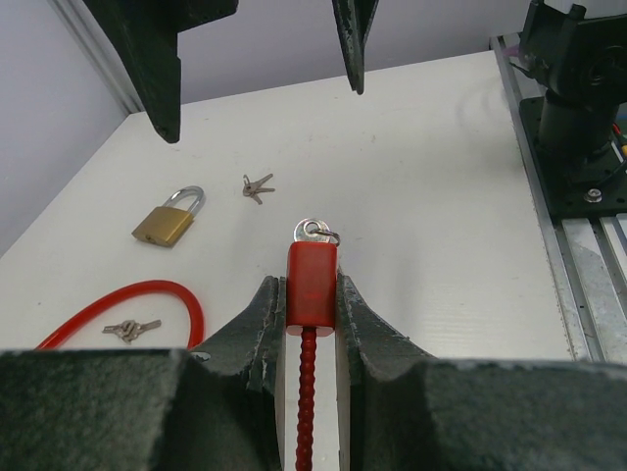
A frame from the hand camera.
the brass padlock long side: 0.101 meters
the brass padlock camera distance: 0.473 meters
